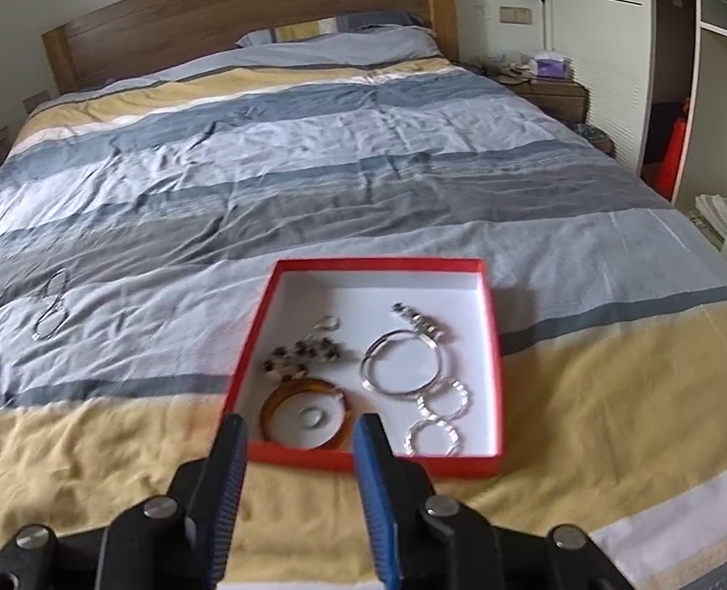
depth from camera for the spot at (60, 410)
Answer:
The camera is 13.2 inches from the spot at (60, 410).
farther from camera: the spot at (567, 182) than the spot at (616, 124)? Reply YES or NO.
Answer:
NO
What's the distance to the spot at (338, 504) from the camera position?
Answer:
11.0 inches or so.
